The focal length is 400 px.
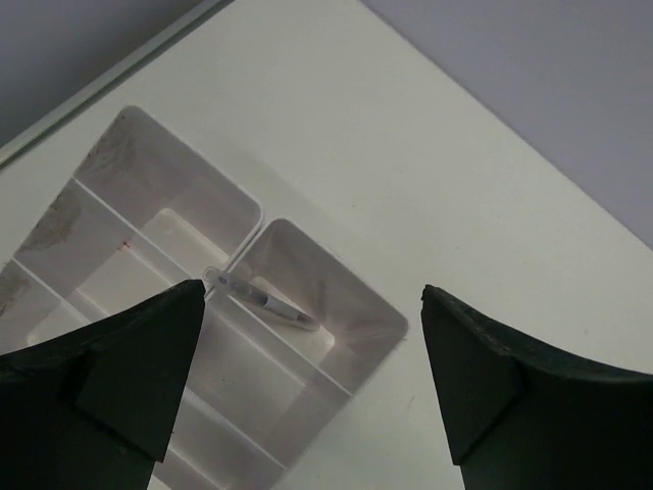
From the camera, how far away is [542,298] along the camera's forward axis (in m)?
0.399

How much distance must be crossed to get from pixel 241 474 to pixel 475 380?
25.3 cm

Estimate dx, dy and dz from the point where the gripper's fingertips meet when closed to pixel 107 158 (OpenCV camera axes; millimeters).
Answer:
(-115, -66, 71)

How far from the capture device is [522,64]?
392 mm

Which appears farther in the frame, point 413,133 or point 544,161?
point 544,161

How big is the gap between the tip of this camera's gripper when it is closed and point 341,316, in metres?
0.123

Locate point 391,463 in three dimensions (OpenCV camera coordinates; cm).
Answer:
(5.2, 17.2, 31.8)

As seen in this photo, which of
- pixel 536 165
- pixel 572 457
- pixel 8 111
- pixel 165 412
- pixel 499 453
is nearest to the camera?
pixel 572 457

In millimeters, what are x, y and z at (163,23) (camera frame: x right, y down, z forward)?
(-172, -236, 418)

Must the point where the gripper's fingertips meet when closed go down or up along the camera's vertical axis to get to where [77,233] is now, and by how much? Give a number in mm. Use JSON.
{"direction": "up", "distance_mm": 26}

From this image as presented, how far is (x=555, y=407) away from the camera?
0.200 feet

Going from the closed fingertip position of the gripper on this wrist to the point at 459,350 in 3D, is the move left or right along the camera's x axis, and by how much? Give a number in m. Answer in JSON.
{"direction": "right", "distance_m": 0.041}

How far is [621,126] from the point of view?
14.88 inches

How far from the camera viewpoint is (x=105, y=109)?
0.341 meters

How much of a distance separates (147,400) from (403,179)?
1.097 ft

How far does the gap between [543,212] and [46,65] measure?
49.6 centimetres

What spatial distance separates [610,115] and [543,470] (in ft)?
1.376

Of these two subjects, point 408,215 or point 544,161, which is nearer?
point 408,215

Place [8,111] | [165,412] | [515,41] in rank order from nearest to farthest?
[165,412] < [8,111] < [515,41]

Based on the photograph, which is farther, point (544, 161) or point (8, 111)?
point (544, 161)

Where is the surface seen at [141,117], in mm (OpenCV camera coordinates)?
(-97, -68, 208)

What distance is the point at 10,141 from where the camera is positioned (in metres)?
0.351

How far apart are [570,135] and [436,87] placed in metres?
0.150

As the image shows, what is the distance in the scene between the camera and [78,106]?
0.357 meters

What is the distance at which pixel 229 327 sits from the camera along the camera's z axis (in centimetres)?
31.2

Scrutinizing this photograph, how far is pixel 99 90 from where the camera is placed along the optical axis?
0.366m

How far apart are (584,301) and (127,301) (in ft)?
1.419
